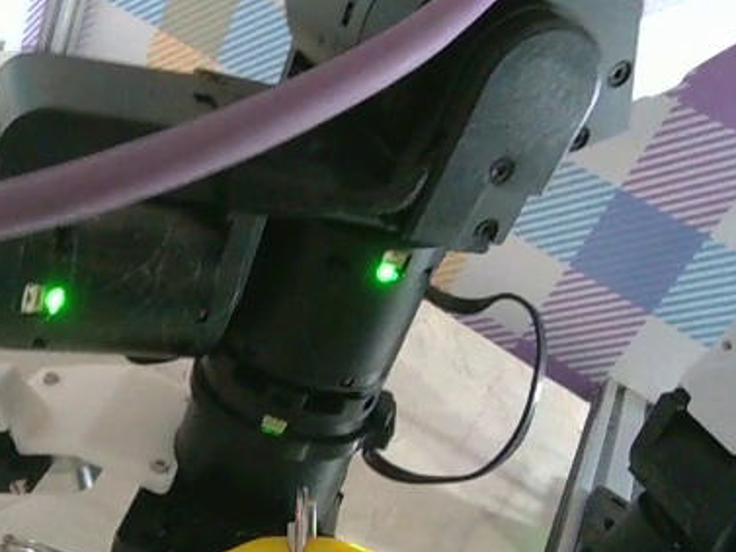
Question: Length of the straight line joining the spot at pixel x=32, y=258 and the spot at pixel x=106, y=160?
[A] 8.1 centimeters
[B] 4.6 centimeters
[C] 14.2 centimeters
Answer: [B] 4.6 centimeters

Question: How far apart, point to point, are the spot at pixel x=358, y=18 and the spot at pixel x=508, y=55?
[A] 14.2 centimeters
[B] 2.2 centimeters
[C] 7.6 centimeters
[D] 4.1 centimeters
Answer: [D] 4.1 centimeters

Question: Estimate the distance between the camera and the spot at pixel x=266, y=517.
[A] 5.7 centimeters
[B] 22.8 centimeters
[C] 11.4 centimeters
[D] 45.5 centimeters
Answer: [B] 22.8 centimeters

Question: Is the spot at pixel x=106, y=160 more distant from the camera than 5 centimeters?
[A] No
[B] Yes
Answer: [B] Yes

